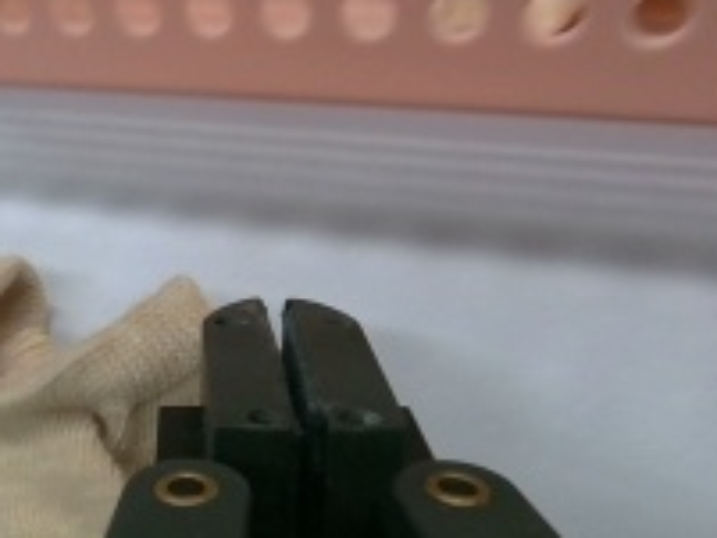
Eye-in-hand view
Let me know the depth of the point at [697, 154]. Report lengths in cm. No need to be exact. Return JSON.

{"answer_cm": 15}

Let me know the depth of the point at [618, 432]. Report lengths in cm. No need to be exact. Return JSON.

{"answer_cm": 12}

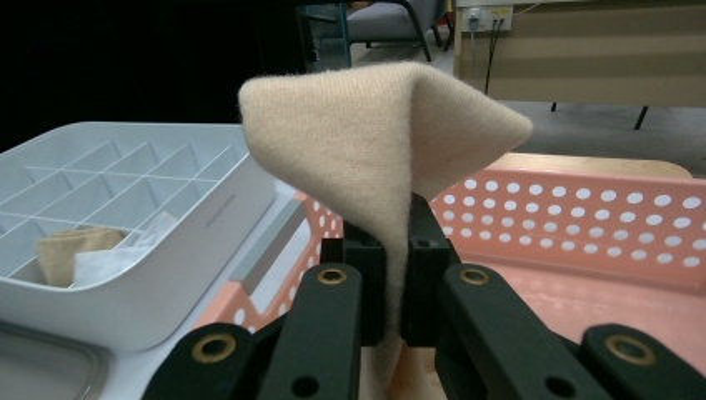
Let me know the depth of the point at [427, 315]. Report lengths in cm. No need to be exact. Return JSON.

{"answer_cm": 8}

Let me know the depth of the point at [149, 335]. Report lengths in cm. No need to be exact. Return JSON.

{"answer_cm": 26}

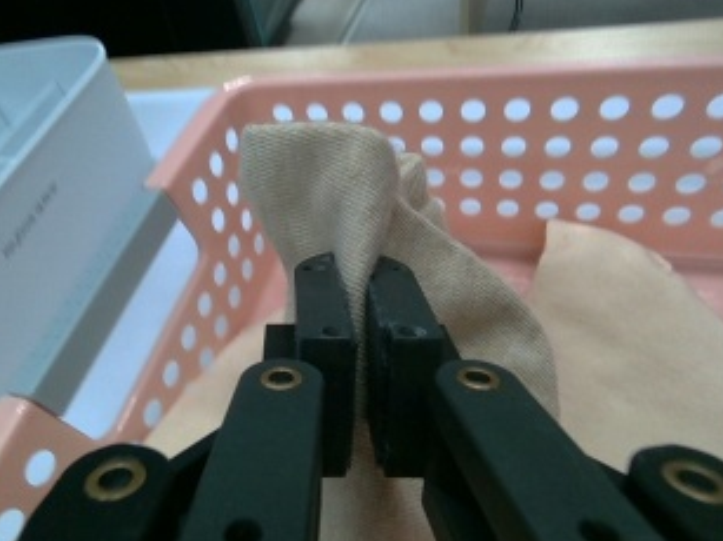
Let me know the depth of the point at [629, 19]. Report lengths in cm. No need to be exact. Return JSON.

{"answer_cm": 153}

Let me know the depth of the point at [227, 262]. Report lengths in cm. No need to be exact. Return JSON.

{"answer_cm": 21}

